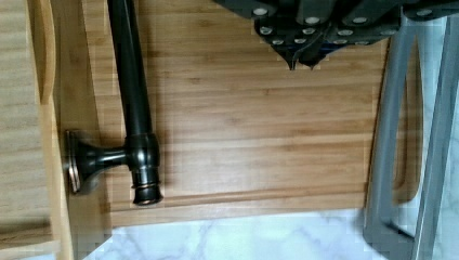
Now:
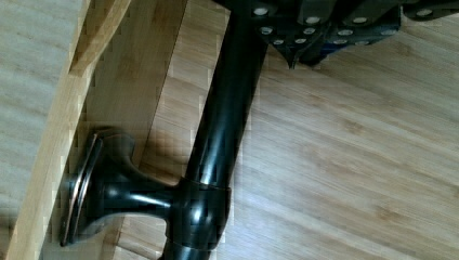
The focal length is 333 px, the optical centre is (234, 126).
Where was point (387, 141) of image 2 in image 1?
[217, 80]
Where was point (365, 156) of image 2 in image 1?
[209, 94]
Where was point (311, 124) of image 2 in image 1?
[170, 88]
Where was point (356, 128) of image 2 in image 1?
[197, 80]
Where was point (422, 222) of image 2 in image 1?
[255, 117]
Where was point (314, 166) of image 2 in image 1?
[182, 112]
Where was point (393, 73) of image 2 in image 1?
[205, 39]
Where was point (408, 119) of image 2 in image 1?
[224, 63]
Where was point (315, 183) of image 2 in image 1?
[187, 122]
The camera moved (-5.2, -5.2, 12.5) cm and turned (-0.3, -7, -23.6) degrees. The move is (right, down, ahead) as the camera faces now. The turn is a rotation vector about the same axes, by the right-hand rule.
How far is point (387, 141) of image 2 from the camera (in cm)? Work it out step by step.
In image 1: (217, 80)
Lens distortion: small
Corrected for the turn = (217, 80) rotated by (0.3, 7, 23.6) degrees = (277, 83)
Shift in x = 277 - 387 = -110 px
Pixels from centre = 277 - 234 = 43 px
Depth = (focal length * move right - pixels from centre * move ahead) / shift = (333 * (-5.2) - 43 * 12.5) / (-110) = (-1731.6 - 537.5) / (-110) = -2269.1 / (-110) = 20.6 cm
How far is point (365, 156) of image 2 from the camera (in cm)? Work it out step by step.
In image 1: (209, 94)
Lens distortion: small
Corrected for the turn = (209, 94) rotated by (0.3, 7, 23.6) degrees = (264, 93)
Shift in x = 264 - 365 = -101 px
Pixels from centre = 264 - 234 = 30 px
Depth = (focal length * move right - pixels from centre * move ahead) / shift = (333 * (-5.2) - 30 * 12.5) / (-101) = (-1731.6 - 375) / (-101) = -2106.6 / (-101) = 20.9 cm
